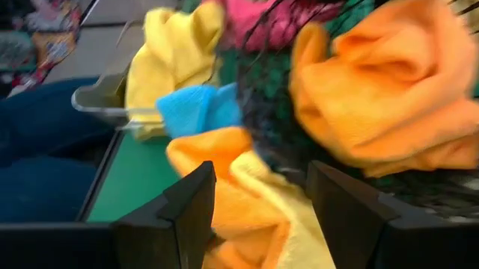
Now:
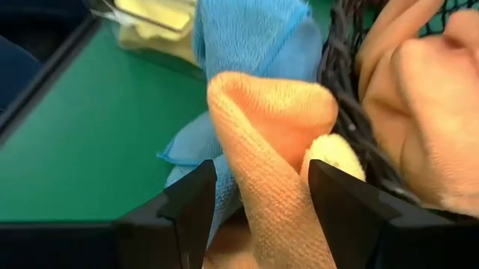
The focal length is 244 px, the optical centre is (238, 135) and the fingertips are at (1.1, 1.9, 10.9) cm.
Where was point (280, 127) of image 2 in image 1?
[212, 155]
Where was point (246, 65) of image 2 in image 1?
[190, 131]
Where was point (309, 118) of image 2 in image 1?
[228, 148]
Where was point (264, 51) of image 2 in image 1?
[197, 120]
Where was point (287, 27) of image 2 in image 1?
[205, 102]
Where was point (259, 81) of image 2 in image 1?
[194, 137]
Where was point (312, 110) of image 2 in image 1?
[228, 143]
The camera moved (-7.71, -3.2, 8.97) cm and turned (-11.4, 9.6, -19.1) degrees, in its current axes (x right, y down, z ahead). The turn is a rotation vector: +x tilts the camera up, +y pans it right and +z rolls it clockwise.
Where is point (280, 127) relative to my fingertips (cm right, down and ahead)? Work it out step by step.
Same point in image 1: (212, 155)
Lens distortion: small
Corrected for the turn = (212, 155) rotated by (11.4, -9.6, 19.1) degrees = (173, 90)
Disparity in x = 173 - 280 = -107 px
Pixels from centre = 173 - 238 = -65 px
Depth = (focal length * move right - pixels from centre * move ahead) / disparity = (244 * (-7.71) - (-65) * 8.97) / (-107) = (-1881.24 - (-583.05)) / (-107) = -1298.19 / (-107) = 12.1 cm
Right of the camera = (x - centre x) * depth / focal length = (280 - 238) * 12.1 / 244 = 2.1 cm
Down from the camera = (y - centre y) * depth / focal length = (127 - 135) * 12.1 / 244 = -0.4 cm
Offset = (right, down, depth) - fingertips = (2.1, -0.4, 12.1) - (1.1, 1.9, 10.9) = (1.0, -2.3, 1.2) cm
Would the fingertips close on that exact spot? no
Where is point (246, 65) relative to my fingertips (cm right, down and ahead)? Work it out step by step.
Same point in image 1: (190, 131)
Lens distortion: small
Corrected for the turn = (190, 131) rotated by (11.4, -9.6, 19.1) degrees = (157, 57)
Disparity in x = 157 - 246 = -89 px
Pixels from centre = 157 - 238 = -81 px
Depth = (focal length * move right - pixels from centre * move ahead) / disparity = (244 * (-7.71) - (-81) * 8.97) / (-89) = (-1881.24 - (-726.57)) / (-89) = -1154.67 / (-89) = 13.0 cm
Right of the camera = (x - centre x) * depth / focal length = (246 - 238) * 13.0 / 244 = 0.4 cm
Down from the camera = (y - centre y) * depth / focal length = (65 - 135) * 13.0 / 244 = -3.7 cm
Offset = (right, down, depth) - fingertips = (0.4, -3.7, 13.0) - (1.1, 1.9, 10.9) = (-0.7, -5.6, 2.1) cm
Would the fingertips close on that exact spot? no
